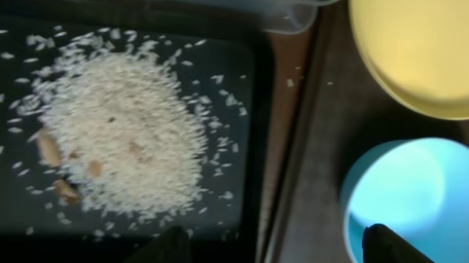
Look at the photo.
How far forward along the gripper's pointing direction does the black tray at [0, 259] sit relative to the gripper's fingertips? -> The remaining forward travel before the fingers are even with the black tray at [0, 259] is 104 millimeters.
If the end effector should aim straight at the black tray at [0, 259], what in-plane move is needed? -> The in-plane displacement between the gripper axis and the black tray at [0, 259] amounts to 202 millimeters to the left and 125 millimeters down.
